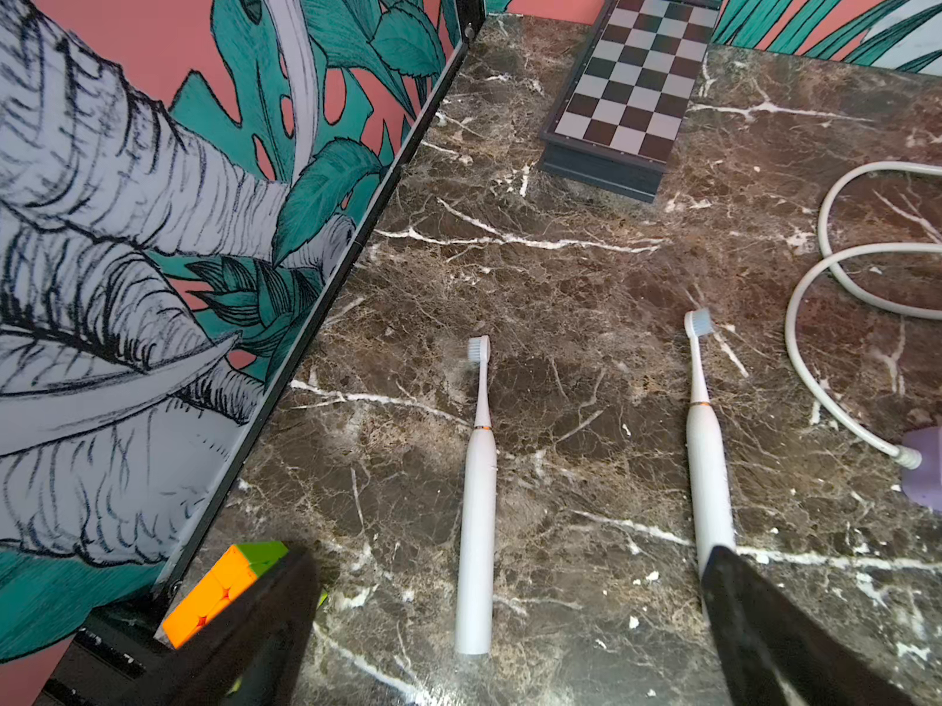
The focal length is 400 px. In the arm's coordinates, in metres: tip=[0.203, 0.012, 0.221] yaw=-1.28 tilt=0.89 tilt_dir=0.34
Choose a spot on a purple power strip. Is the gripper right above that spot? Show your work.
Purple power strip: pixel (930, 481)
Spot straight below the gripper: (523, 541)
Gap right in the picture ≈ 0.274 m
Gap up in the picture ≈ 0.035 m
Picture right, in the arm's axes = (cos(yaw), sin(yaw)) = (cos(-1.28), sin(-1.28)) = (0.287, -0.958)
Picture up, in the arm's axes = (-sin(yaw), cos(yaw)) = (0.958, 0.287)
Move = gap right × picture right + gap up × picture up = 0.274 × (0.287, -0.958) + 0.035 × (0.958, 0.287) = (0.112, -0.252) m
Goal = tip + move = (0.203, 0.012) + (0.112, -0.252) = (0.315, -0.240) m
Length of the move = √(0.112² + (-0.252)²) = 0.276 m
Lined up (within 0.02 m)? 0.276 ≥ 0.02, so no
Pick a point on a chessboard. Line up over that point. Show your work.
Chessboard: pixel (612, 126)
Spot straight below the gripper: (523, 541)
Gap right in the picture ≈ 0.093 m
Gap up in the picture ≈ 0.345 m
Picture right, in the arm's axes = (cos(yaw), sin(yaw)) = (cos(-1.28), sin(-1.28)) = (0.287, -0.958)
Picture up, in the arm's axes = (-sin(yaw), cos(yaw)) = (0.958, 0.287)
Move = gap right × picture right + gap up × picture up = 0.093 × (0.287, -0.958) + 0.345 × (0.958, 0.287) = (0.357, 0.010) m
Goal = tip + move = (0.203, 0.012) + (0.357, 0.010) = (0.560, 0.022) m
Length of the move = √(0.357² + 0.010²) = 0.357 m
Lined up before moving (within 0.02 m)? 0.357 ≥ 0.02, so no
